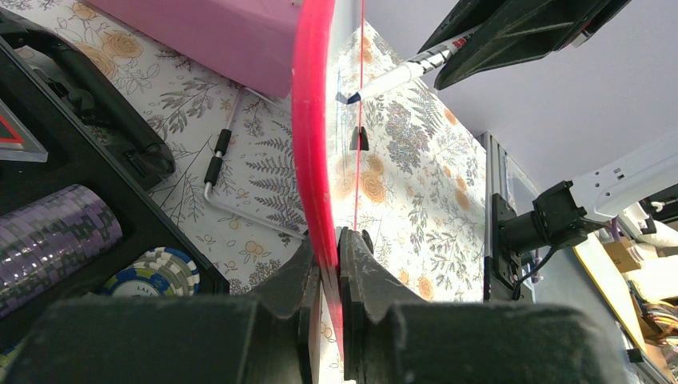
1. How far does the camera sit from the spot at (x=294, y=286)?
83 millimetres.
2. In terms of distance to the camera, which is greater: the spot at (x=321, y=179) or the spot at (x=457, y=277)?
The spot at (x=457, y=277).
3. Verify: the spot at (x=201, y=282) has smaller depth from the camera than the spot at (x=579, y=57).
Yep.
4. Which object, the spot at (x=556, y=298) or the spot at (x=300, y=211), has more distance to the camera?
The spot at (x=556, y=298).
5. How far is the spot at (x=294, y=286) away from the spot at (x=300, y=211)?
266 millimetres.
